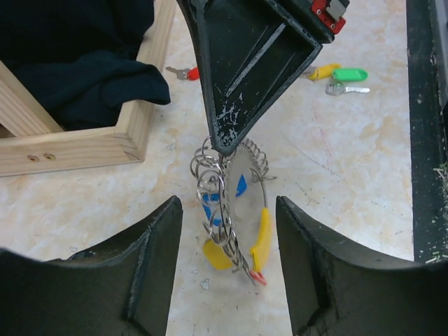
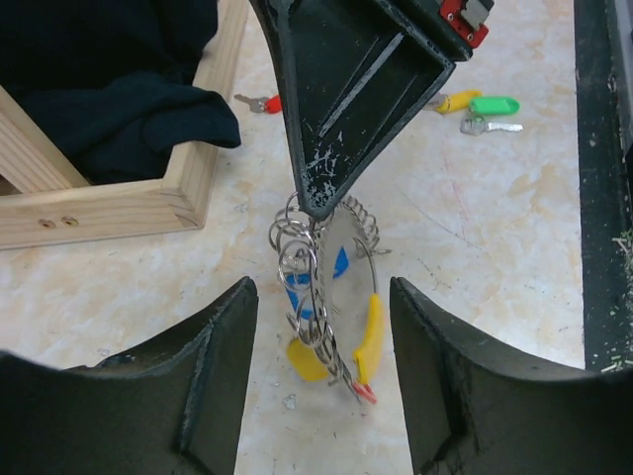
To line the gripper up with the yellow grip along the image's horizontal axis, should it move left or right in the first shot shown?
right

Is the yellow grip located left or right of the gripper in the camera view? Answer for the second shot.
right

